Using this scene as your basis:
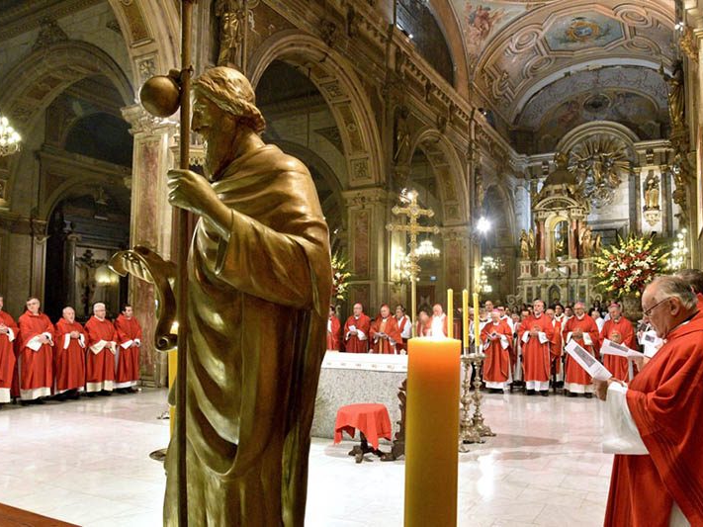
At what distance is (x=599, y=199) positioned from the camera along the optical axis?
25848mm

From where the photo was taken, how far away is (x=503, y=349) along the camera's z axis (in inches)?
448

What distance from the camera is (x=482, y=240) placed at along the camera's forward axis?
2418 centimetres

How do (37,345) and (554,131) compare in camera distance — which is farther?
(554,131)

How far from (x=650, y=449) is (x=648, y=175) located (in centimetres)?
2519

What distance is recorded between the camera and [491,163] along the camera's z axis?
23.3 m

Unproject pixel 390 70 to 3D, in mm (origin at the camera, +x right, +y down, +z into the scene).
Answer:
(975, -4860, 14909)

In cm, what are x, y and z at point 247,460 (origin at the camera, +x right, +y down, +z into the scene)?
(-29, 55, 166)

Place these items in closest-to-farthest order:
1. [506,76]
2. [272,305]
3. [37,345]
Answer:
1. [272,305]
2. [37,345]
3. [506,76]

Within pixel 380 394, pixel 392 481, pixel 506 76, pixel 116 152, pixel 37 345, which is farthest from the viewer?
pixel 506 76

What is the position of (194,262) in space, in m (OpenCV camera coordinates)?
(-0.47, 0.00, 1.79)

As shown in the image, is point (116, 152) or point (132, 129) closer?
point (132, 129)

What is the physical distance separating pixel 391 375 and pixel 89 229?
16.7 m

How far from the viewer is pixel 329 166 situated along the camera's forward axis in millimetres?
17460

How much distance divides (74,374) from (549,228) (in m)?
19.6

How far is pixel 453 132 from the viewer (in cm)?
1925

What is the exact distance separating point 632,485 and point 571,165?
25.9m

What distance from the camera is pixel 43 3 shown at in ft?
40.6

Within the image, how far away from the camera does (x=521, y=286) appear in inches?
962

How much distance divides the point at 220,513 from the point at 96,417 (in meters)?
7.00

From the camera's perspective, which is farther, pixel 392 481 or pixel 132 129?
pixel 132 129

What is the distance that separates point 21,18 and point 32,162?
166 inches

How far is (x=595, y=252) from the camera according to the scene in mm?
23193
